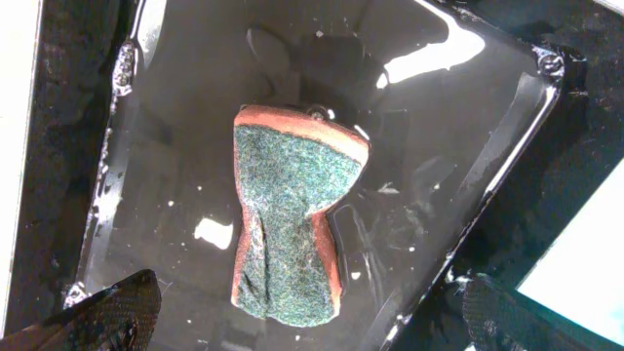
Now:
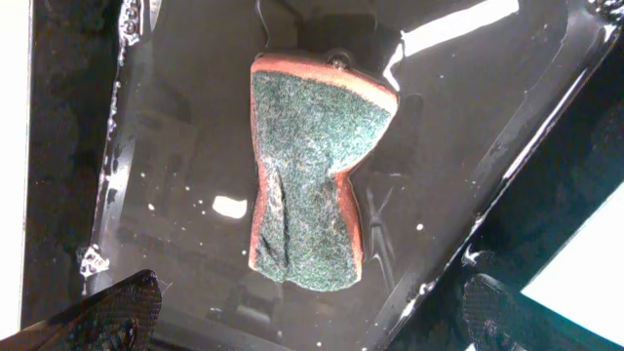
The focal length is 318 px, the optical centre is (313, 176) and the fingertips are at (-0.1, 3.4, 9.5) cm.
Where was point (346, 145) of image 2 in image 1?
[321, 192]
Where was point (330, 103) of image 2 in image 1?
[305, 155]
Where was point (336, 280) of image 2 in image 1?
[315, 316]
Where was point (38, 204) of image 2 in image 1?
[26, 248]
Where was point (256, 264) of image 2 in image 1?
[239, 301]
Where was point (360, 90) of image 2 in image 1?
[333, 142]
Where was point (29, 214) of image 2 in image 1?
[16, 257]
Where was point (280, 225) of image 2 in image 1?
[261, 264]
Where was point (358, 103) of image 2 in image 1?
[331, 155]
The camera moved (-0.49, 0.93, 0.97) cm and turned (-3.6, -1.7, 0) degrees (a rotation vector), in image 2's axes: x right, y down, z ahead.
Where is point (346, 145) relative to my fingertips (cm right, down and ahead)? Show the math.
In image 1: (321, 192)
Lens distortion: small
With the camera's turn undone = (321, 192) rotated by (3.6, 1.7, 0) degrees = (330, 172)
Shift in y = 172 - 145 = 27 px
Pixels from centre = 172 - 176 = -4 px
Depth = (focal length * move down - pixels from centre * move ahead) / shift = (318 * 0.93 - (-4) * 0.97) / 27 = (295.74 - (-3.88)) / 27 = 299.62 / 27 = 11.1 cm
Right of the camera = (x - centre x) * depth / focal length = (346 - 313) * 11.1 / 318 = 1.2 cm
Down from the camera = (y - centre y) * depth / focal length = (145 - 176) * 11.1 / 318 = -1.1 cm
Offset = (right, down, depth) - fingertips = (1.2, -1.1, 11.1) - (-0.1, 3.4, 9.5) = (1.3, -4.5, 1.6) cm
Between the fingers? no
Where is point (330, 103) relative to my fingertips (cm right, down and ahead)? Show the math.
In image 1: (305, 155)
Lens distortion: small
With the camera's turn undone = (305, 155) rotated by (3.6, 1.7, 0) degrees = (314, 135)
Shift in y = 135 - 103 = 32 px
Pixels from centre = 135 - 176 = -41 px
Depth = (focal length * move down - pixels from centre * move ahead) / shift = (318 * 0.93 - (-41) * 0.97) / 32 = (295.74 - (-39.77)) / 32 = 335.51 / 32 = 10.5 cm
Right of the camera = (x - centre x) * depth / focal length = (330 - 313) * 10.5 / 318 = 0.6 cm
Down from the camera = (y - centre y) * depth / focal length = (103 - 176) * 10.5 / 318 = -2.4 cm
Offset = (right, down, depth) - fingertips = (0.6, -2.4, 10.5) - (-0.1, 3.4, 9.5) = (0.7, -5.8, 1.0) cm
Between the fingers? no
